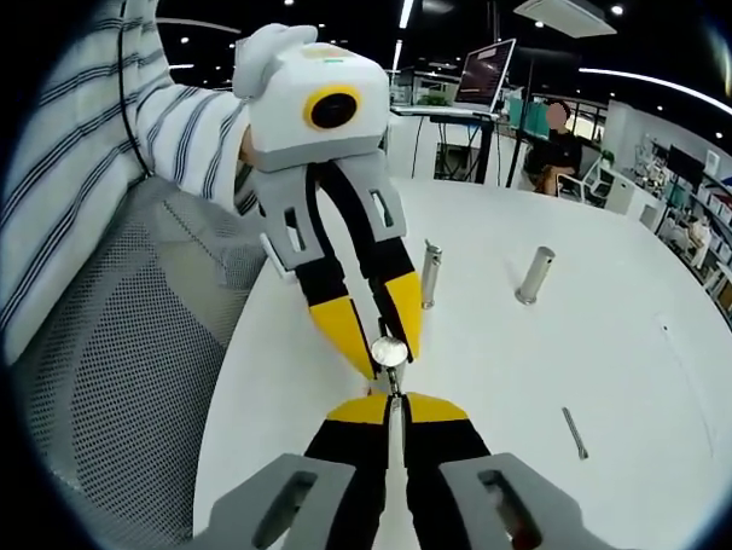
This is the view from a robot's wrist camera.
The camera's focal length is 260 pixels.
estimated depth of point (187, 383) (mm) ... 183
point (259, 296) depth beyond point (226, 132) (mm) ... 95
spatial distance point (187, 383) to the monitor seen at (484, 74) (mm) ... 900
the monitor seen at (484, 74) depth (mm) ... 503
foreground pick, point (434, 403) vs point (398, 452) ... point (434, 403)
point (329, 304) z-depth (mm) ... 124
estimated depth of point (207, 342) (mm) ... 228
